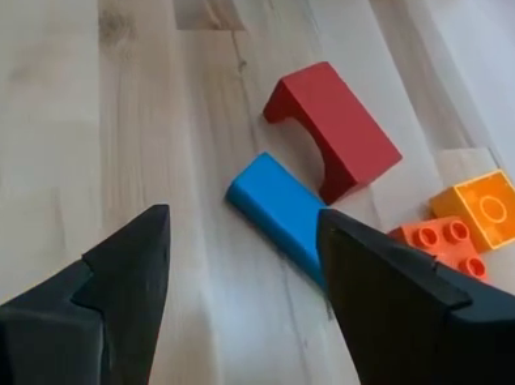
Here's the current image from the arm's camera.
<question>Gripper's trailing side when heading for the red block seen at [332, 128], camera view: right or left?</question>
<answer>left</answer>
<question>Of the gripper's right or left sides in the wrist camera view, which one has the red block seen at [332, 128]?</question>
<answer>right</answer>
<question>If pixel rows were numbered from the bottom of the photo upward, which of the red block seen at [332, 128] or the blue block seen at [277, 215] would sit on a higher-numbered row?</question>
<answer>the red block</answer>
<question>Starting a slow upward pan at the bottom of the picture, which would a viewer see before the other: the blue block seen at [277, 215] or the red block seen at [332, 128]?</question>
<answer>the blue block</answer>
